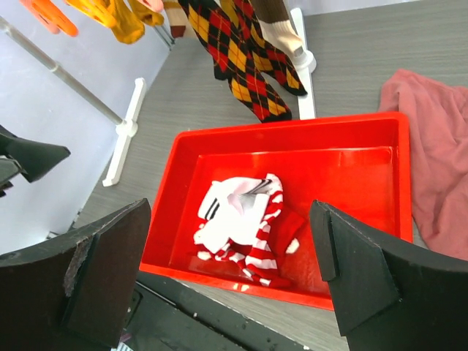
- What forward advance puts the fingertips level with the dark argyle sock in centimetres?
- Around 34.4 cm
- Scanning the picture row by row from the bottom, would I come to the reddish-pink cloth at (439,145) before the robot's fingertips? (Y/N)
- N
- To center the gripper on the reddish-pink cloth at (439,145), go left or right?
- Right
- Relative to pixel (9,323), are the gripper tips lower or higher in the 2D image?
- Higher
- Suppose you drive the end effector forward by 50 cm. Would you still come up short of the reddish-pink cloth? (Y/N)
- N
